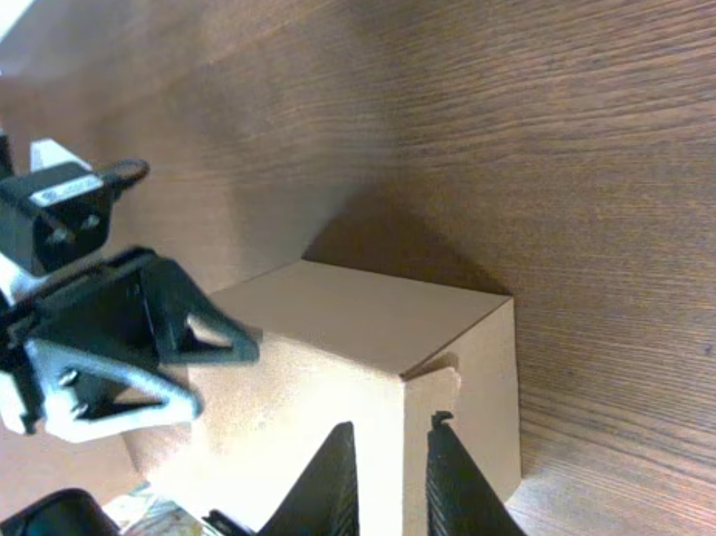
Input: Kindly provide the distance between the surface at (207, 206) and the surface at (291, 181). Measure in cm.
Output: 13.8
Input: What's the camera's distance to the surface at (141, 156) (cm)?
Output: 55.3
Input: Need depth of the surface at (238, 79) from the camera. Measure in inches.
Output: 15.4
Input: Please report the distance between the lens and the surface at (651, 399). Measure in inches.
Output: 9.5
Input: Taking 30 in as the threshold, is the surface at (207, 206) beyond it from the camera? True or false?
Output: false
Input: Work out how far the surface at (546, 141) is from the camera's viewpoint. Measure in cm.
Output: 23.7
